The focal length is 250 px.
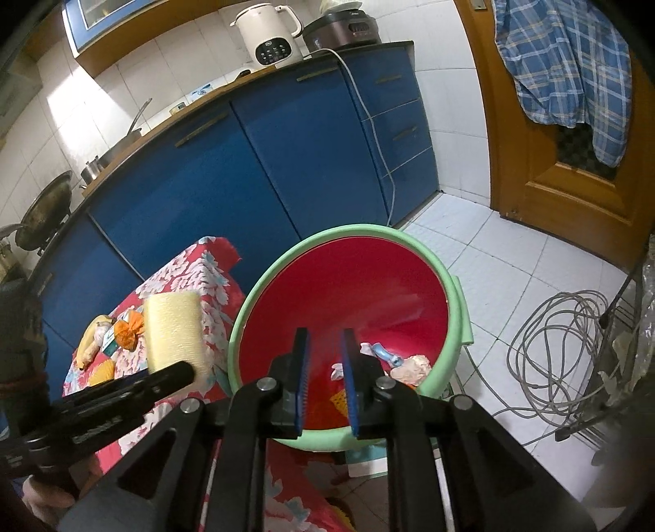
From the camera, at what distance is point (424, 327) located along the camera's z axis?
0.34m

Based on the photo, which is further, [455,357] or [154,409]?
[154,409]

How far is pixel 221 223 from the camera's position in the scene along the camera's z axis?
2.133 feet

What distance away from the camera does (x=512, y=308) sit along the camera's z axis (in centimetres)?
64.2

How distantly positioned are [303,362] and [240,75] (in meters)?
0.74

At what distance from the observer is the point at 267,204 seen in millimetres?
705

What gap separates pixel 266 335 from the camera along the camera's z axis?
31.5 cm

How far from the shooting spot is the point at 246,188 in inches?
25.57

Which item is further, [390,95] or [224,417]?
[390,95]

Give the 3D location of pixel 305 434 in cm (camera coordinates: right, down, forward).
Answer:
(-1.5, 11.8, 15.4)

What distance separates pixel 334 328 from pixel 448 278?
0.794ft

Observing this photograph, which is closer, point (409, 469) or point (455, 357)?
point (409, 469)

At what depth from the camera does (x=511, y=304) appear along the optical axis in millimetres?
653

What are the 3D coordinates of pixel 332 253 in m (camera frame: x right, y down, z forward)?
(0.008, -0.023, 0.331)

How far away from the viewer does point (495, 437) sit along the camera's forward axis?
4.8 centimetres

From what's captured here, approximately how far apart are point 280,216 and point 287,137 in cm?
24.2

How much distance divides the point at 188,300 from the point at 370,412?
0.18 metres

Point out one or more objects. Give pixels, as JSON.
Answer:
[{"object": "plaid shirt", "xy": [573, 70]}, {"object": "wooden door", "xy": [530, 126]}, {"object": "coiled grey cable", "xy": [561, 340]}]
